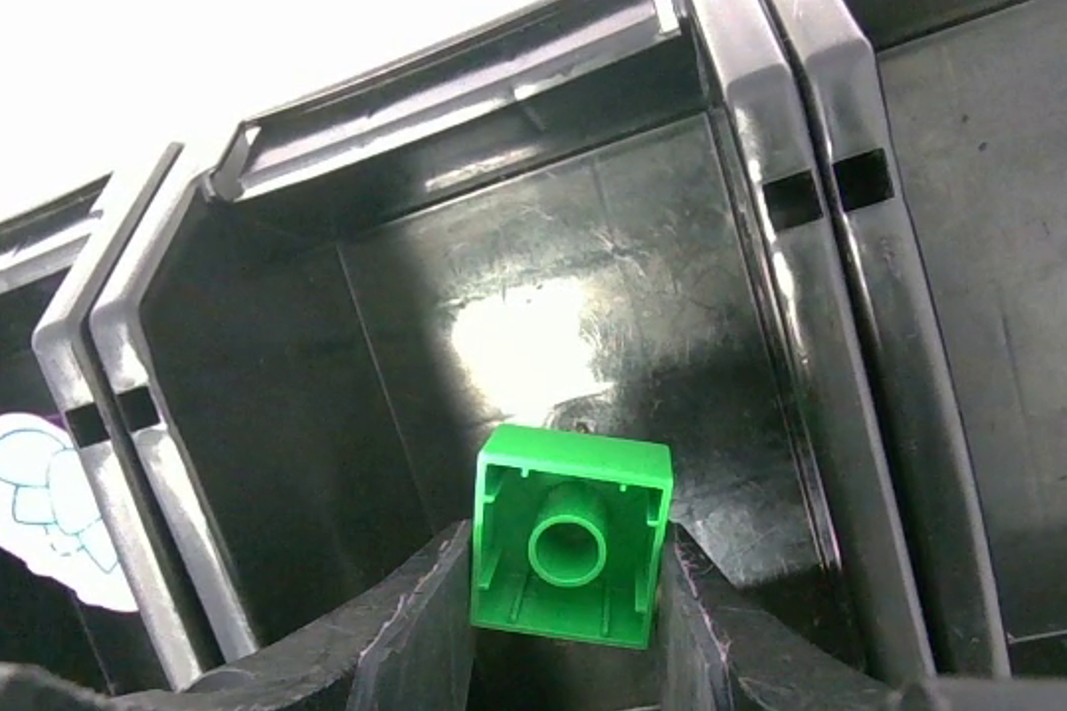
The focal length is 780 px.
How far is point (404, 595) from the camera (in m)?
0.103
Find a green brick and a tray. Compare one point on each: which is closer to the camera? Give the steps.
Green brick: at (571, 535), depth ≈ 14.9 cm
Tray: at (776, 191), depth ≈ 10.7 cm
Comparison: 10.7 < 14.9
Answer: tray
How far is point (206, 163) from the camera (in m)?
0.155
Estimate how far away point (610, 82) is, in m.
0.151
